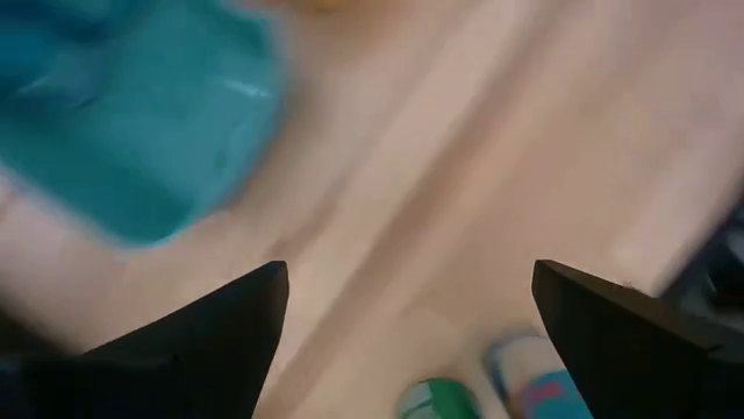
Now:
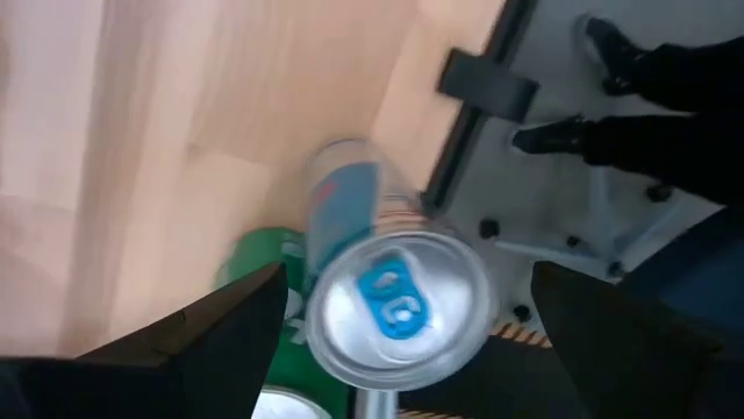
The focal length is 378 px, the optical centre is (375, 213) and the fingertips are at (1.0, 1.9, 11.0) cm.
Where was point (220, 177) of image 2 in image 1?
[428, 328]
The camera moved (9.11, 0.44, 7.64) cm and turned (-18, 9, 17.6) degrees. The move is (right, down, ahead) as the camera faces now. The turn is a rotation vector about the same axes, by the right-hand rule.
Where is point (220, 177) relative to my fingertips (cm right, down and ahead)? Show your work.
Match in image 1: (428, 328)
Lens distortion: small
Corrected for the turn = (428, 328) rotated by (18, -9, -17.6) degrees = (381, 196)
Parallax in x = 381 - 220 = 161 px
Pixels from centre = 381 - 375 = 6 px
Depth = (focal length * move right - pixels from centre * move ahead) / parallax = (378 * 9.11 - 6 * 7.64) / 161 = (3443.58 - 45.84) / 161 = 3397.74 / 161 = 21.1 cm
Right of the camera = (x - centre x) * depth / focal length = (220 - 375) * 21.1 / 378 = -8.7 cm
Down from the camera = (y - centre y) * depth / focal length = (177 - 213) * 21.1 / 378 = -2.0 cm
From the fingertips = (right, down, depth) - fingertips = (-8.7, -2.0, 21.1) - (1.0, 1.9, 11.0) = (-9.7, -3.9, 10.1) cm
Between the fingers? no
